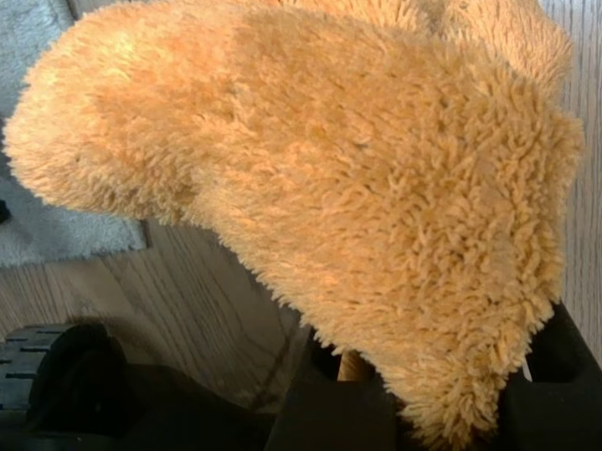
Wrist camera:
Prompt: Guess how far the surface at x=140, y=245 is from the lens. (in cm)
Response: approximately 51.6 cm

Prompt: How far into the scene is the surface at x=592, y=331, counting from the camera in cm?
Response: approximately 48.6 cm

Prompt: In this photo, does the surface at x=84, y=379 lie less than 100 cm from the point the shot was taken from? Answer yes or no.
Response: yes

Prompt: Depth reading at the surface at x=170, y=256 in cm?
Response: approximately 52.5 cm

